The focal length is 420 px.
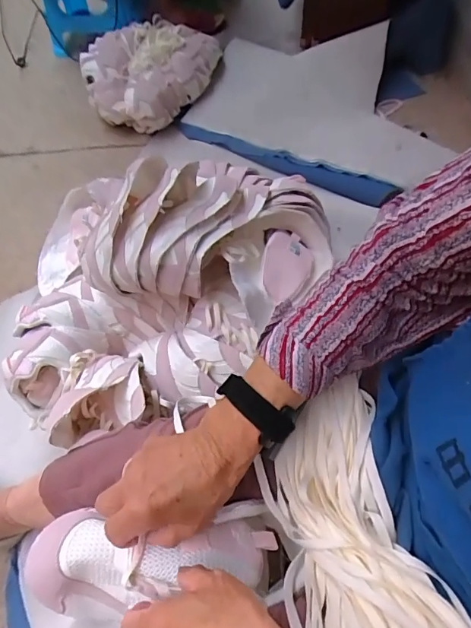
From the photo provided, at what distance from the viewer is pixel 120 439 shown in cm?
47.5

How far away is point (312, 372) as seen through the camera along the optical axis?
32.1 cm

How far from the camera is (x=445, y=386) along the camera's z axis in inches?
11.95

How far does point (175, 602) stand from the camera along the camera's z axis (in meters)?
0.279

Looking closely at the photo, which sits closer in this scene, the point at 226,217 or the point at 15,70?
the point at 226,217

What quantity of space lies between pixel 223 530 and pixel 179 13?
5.833 ft

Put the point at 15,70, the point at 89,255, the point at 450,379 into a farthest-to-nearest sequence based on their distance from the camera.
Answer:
the point at 15,70, the point at 89,255, the point at 450,379

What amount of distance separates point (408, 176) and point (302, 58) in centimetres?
53.1

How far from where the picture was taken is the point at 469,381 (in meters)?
0.285

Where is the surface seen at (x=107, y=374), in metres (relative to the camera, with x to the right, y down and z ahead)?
(-0.191, 0.090, 0.632)

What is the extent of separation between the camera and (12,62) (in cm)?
145.8

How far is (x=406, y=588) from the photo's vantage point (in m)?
0.322

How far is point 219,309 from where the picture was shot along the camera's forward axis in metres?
0.698

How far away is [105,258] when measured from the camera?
63.2 cm

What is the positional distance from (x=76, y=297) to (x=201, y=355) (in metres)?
0.256

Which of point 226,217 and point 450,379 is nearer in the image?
point 450,379

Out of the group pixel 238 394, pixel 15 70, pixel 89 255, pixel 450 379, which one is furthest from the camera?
pixel 15 70

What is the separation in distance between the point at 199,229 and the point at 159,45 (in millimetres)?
902

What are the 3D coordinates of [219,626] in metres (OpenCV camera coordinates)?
(-0.010, 0.186, 0.253)

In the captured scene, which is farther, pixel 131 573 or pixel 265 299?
pixel 265 299

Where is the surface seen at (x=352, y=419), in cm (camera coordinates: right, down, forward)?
(10.8, 9.6, 38.8)

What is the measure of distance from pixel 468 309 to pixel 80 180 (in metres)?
1.087

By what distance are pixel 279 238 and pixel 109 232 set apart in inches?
10.70
